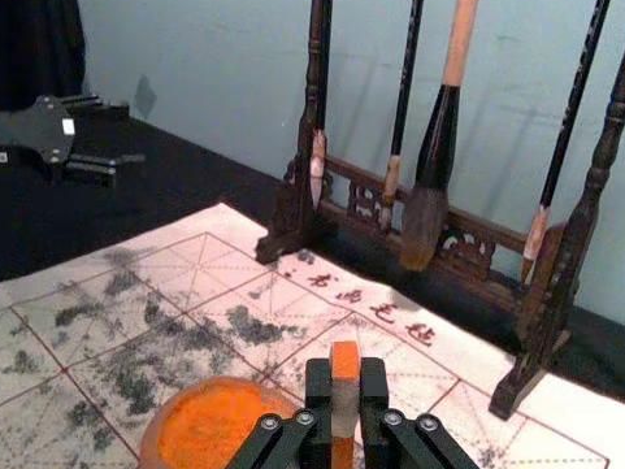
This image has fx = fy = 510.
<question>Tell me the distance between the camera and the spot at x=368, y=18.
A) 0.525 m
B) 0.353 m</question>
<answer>A</answer>
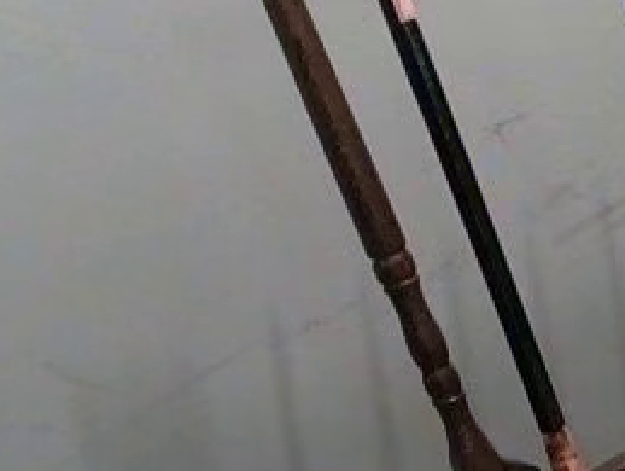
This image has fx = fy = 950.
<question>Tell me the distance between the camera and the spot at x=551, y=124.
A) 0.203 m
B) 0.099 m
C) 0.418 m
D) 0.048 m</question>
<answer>C</answer>
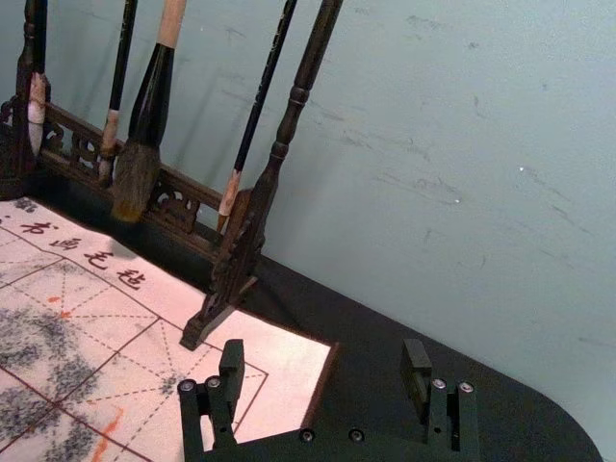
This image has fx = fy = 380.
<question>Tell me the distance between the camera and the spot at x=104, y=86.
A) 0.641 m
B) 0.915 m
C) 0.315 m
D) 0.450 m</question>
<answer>D</answer>
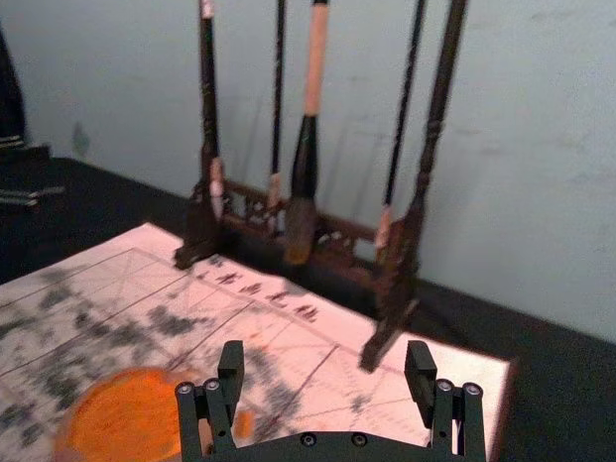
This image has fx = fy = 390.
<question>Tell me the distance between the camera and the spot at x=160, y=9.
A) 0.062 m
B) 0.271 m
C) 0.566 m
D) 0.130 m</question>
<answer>C</answer>
